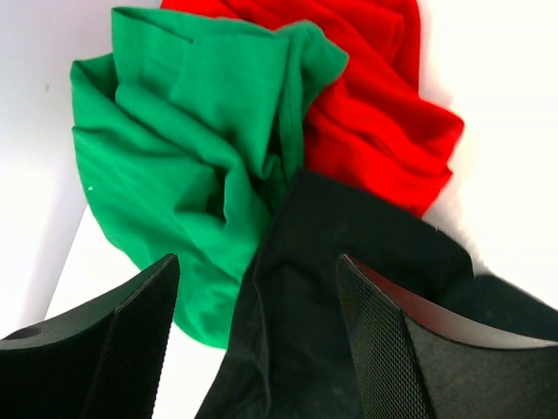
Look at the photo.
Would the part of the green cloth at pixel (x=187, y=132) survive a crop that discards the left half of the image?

No.

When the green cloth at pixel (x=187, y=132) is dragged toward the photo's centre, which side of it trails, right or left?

Left.

